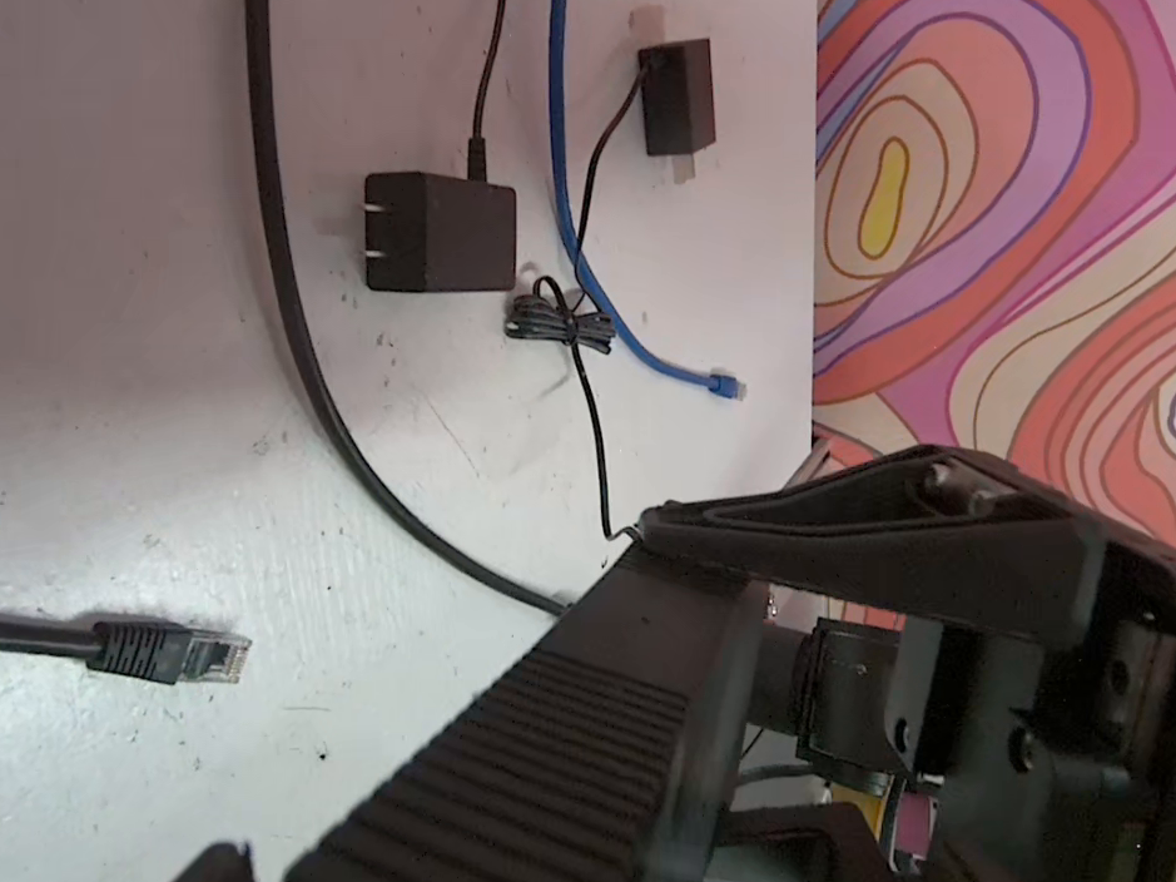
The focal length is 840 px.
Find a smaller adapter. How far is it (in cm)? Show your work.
Pixel: (436, 223)
Opposite edges: (365, 231), (514, 232)
Size in pixels = sqrt((514 - 365)^2 + (232 - 231)^2) = 149 px
Real size: about 5.1 cm
Distance = focal length * real size / size in pixels = 840 * 5.1 / 149 = 28.8 cm
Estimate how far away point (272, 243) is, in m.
0.233
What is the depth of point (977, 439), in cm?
74.4
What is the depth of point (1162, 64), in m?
0.607
